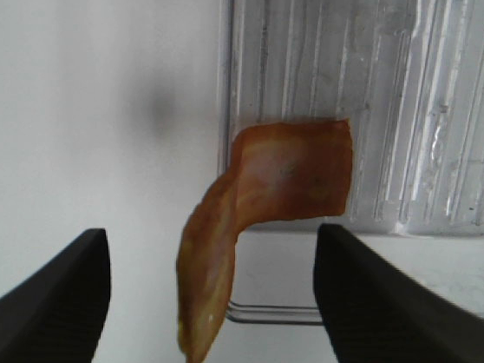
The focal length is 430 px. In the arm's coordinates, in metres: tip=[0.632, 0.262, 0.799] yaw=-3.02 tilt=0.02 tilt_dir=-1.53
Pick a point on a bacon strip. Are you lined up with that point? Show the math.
Bacon strip: at (290, 171)
Where the gripper would land: (209, 256)
Gap right in the picture ≈ 0.034 m
Gap up in the picture ≈ 0.001 m
Picture right, in the arm's axes = (cos(yaw), sin(yaw)) = (cos(-3.02), sin(-3.02)) = (-0.993, -0.121)
Picture up, in the arm's axes = (-sin(yaw), cos(yaw)) = (0.121, -0.993)
Move = gap right * picture right + gap up * picture up = 0.034 * (-0.993, -0.121) + 0.001 * (0.121, -0.993) = (-0.034, -0.005) m
Goal = tip + move = (0.632, 0.262) + (-0.034, -0.005) = (0.598, 0.257) m
Distance to move = sqrt((-0.034)^2 + (-0.005)^2) = 0.034 m
Lined up (within 0.02 m)? 0.034 >= 0.02, so no
